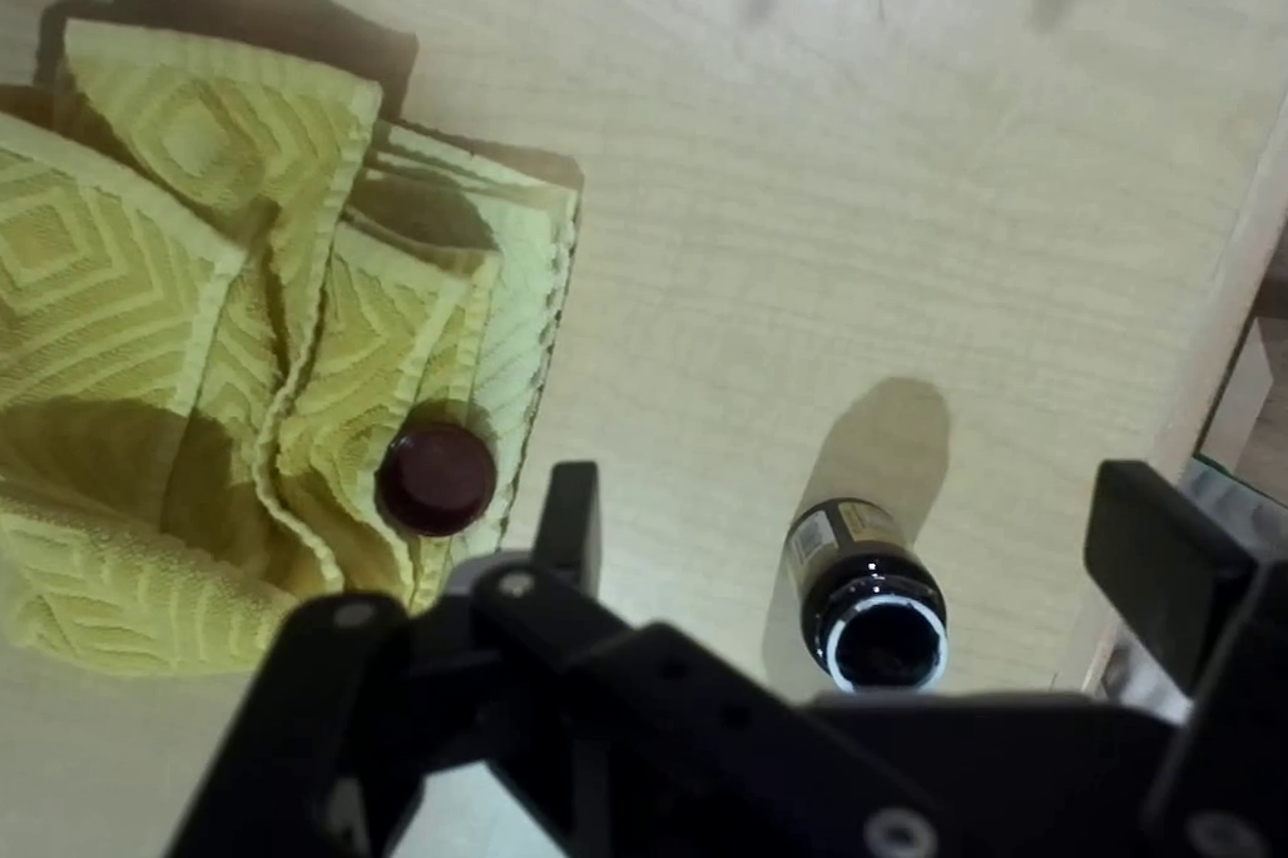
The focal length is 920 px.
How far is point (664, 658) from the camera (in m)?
0.094
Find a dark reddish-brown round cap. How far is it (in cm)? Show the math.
Pixel: (439, 477)
Edges: (409, 530), (465, 427)
Span in the image = √((465 − 409)² + (530 − 427)²) = 117 px
Real span ≈ 4.1 cm
Distance = focal length × real span / span in the image = 920 × 4.1 / 117 = 32.2 cm
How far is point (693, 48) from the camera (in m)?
0.325
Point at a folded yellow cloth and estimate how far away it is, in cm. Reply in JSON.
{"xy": [84, 268], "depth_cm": 29.6}
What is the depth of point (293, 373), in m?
0.307
